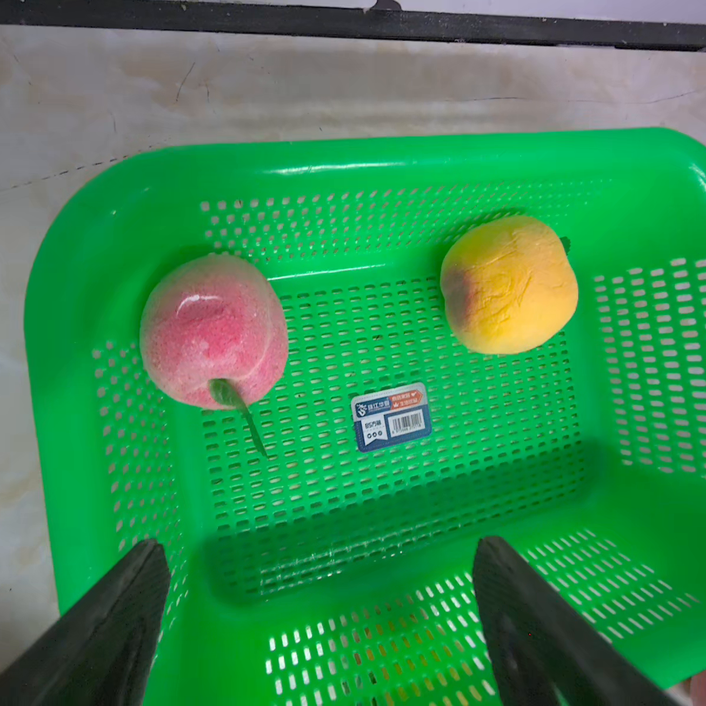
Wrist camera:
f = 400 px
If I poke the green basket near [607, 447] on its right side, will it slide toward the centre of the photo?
yes

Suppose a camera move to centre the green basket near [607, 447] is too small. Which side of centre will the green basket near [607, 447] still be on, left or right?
right

